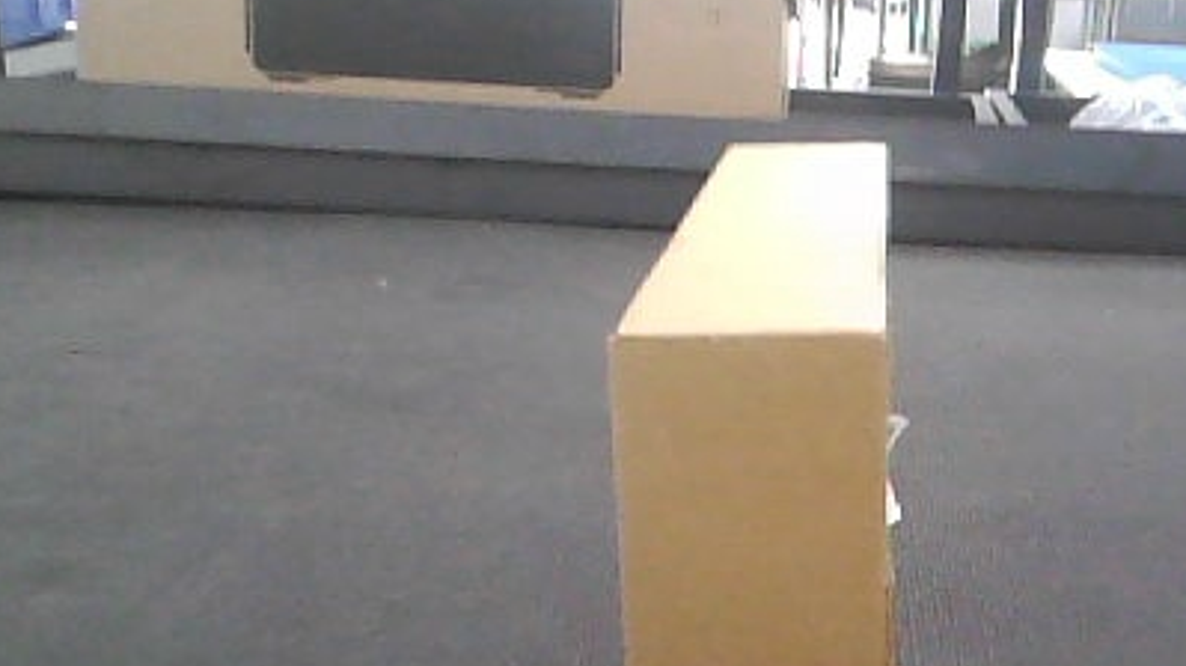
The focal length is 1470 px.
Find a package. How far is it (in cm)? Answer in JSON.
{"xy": [756, 429], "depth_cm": 30.0}
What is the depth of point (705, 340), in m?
0.286
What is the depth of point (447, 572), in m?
0.510
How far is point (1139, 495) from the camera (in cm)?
60.5
